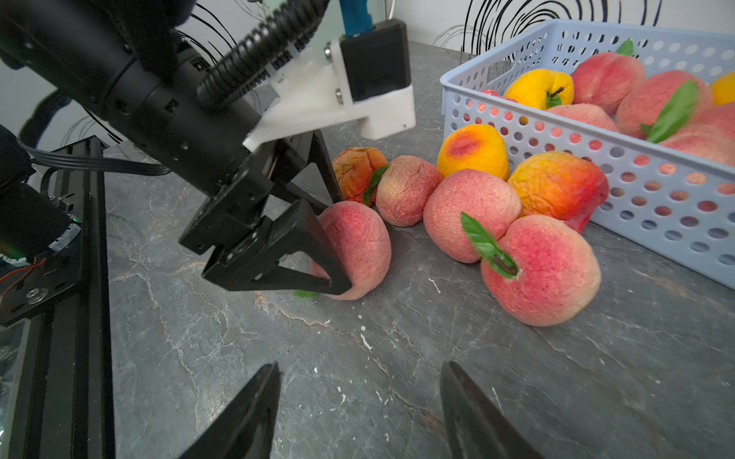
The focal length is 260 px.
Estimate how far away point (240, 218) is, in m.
0.132
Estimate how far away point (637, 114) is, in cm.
27.2
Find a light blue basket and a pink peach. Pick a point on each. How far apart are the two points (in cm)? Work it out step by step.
Light blue basket: at (655, 199), depth ≈ 19.5 cm
Pink peach: at (360, 248), depth ≈ 18.4 cm
Gap across the image ≈ 22.8 cm
Depth gap = 19.5 − 18.4 = 1.1 cm
Distance = √(gap across the image² + depth gap²) = √(22.8² + 1.1²) = 22.8 cm
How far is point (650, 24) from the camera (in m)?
0.381
